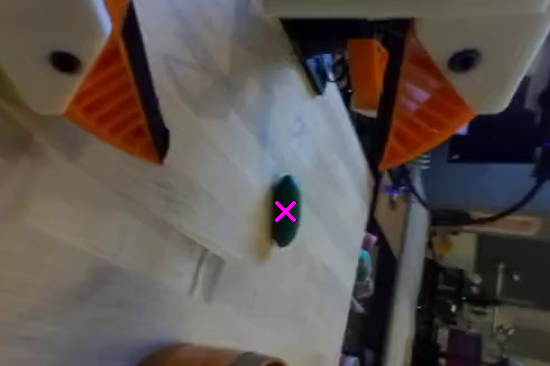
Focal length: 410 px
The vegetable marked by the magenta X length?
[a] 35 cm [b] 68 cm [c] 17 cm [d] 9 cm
d
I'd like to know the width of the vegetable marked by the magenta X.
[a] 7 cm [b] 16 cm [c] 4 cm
c
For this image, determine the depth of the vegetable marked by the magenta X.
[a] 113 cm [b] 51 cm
b
